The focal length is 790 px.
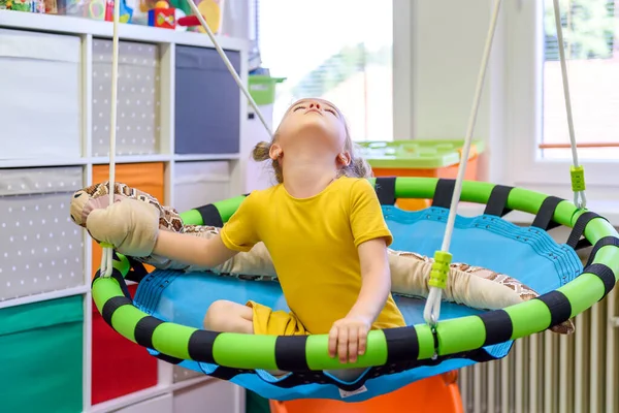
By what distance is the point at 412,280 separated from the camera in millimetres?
1426

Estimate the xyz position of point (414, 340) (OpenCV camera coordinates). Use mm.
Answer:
(125, 160, 942)

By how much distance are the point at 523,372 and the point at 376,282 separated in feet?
3.51

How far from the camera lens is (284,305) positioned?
1.48m

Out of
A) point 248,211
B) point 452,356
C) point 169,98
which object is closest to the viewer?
point 452,356

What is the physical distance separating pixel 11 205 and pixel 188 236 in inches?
18.9

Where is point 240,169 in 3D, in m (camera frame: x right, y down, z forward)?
(-0.19, -0.10, 2.13)

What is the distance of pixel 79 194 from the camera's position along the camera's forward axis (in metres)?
1.34

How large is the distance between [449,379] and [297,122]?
715 millimetres

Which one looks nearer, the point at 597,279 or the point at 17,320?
the point at 597,279

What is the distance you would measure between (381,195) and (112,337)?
73cm

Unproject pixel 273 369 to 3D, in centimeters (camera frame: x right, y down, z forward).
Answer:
(-4, 20, 95)

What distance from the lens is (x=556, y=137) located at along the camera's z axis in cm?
222

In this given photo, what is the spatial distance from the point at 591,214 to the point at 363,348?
0.72 metres

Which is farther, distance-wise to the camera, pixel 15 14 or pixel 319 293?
pixel 15 14

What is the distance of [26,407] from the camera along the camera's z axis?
5.62ft

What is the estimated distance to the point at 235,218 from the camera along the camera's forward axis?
1.29 m

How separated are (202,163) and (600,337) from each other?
1.09 metres

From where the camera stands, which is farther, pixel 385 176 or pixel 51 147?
pixel 385 176

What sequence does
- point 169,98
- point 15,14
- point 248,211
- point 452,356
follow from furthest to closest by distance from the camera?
point 169,98 > point 15,14 > point 248,211 > point 452,356

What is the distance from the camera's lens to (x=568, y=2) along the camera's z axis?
2141 millimetres

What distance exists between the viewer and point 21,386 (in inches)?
66.8

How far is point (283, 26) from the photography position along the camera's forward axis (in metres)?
2.64
